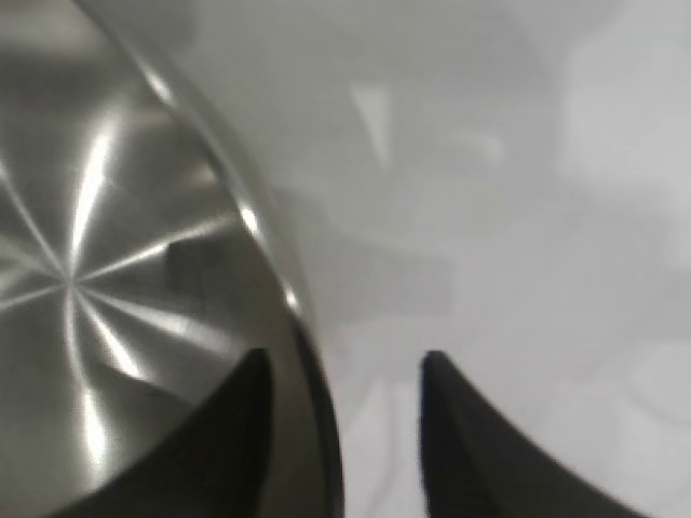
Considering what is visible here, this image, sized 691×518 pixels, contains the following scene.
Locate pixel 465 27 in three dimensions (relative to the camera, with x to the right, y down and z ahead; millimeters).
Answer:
(38, -72, 183)

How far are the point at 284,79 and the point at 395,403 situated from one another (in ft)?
0.428

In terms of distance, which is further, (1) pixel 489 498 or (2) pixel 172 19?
(2) pixel 172 19

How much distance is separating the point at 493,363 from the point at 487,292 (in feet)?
0.090

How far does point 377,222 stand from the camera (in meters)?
0.204

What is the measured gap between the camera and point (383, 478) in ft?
0.749

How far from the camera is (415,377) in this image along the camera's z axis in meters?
0.215

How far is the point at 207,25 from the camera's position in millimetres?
200

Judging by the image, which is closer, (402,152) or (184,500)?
(184,500)

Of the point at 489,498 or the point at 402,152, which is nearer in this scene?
the point at 489,498

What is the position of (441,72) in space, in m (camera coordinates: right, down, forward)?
(0.031, -0.059, 0.188)

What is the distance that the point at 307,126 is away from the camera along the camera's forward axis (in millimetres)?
201

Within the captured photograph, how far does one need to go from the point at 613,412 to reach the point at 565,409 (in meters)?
0.016

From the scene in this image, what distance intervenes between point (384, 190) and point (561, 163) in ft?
0.198

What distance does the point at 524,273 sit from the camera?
0.198m

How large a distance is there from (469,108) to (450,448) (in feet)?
0.416

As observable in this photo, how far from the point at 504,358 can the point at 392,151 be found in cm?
8.7

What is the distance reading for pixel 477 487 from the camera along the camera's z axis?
7.8cm

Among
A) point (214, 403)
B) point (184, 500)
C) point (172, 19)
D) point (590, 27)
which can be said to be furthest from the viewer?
point (172, 19)

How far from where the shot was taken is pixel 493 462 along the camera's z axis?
79 mm

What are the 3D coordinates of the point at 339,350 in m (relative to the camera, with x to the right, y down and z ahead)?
(-0.004, 0.041, 0.219)

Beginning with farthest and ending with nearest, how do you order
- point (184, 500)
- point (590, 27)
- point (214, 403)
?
point (590, 27)
point (214, 403)
point (184, 500)

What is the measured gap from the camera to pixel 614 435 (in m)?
0.204
